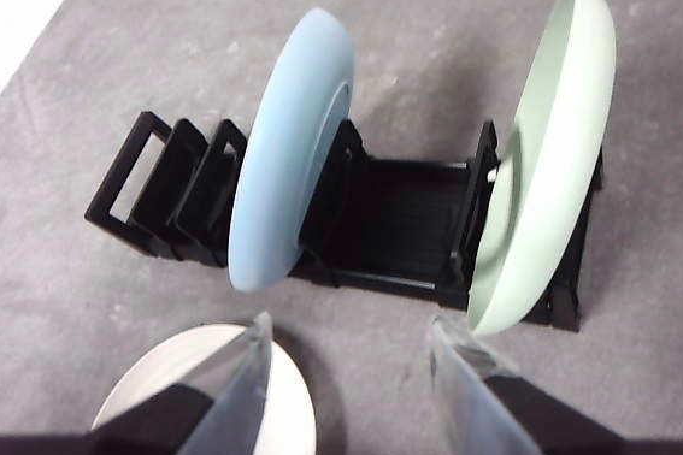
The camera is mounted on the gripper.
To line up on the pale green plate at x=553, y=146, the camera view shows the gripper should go up.
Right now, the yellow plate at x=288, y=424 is 27.3 cm from the gripper tips.
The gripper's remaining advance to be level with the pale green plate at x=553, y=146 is 9.2 cm.
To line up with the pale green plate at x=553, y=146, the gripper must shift right.
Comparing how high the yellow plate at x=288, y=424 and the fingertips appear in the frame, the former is lower.
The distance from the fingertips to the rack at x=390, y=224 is 30.6 cm.
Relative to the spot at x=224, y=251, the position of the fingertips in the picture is lower.
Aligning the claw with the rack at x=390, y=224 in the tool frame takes 3.2 cm right and 8.3 cm down.
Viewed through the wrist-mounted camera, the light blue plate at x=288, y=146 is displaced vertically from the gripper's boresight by 0.9 cm up.
